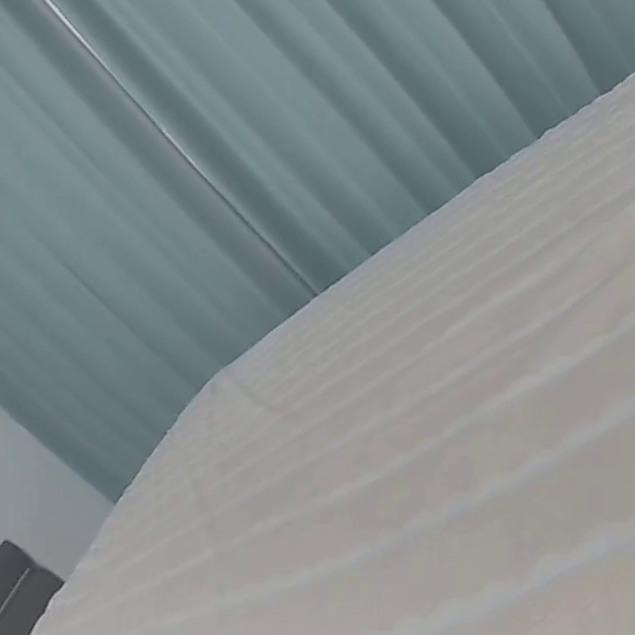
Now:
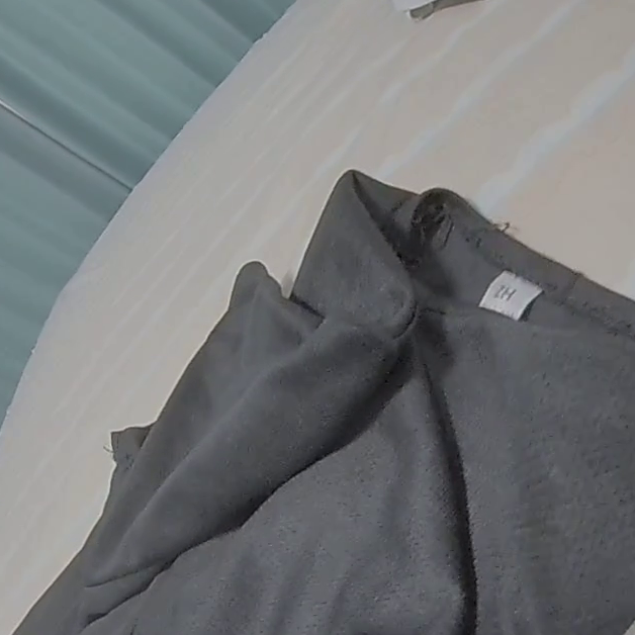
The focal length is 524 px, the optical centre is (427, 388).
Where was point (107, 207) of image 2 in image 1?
[286, 302]
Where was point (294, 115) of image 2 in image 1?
[561, 444]
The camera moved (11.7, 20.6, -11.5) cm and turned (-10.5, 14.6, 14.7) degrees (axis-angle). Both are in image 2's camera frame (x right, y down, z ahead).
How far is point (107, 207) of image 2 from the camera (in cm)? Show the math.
In image 1: (286, 302)
Lens distortion: too large to triangulate
Depth by eye ≈ 146.9 cm
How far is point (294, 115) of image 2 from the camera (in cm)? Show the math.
In image 1: (561, 444)
Lens distortion: too large to triangulate
Depth by eye ≈ 42.6 cm
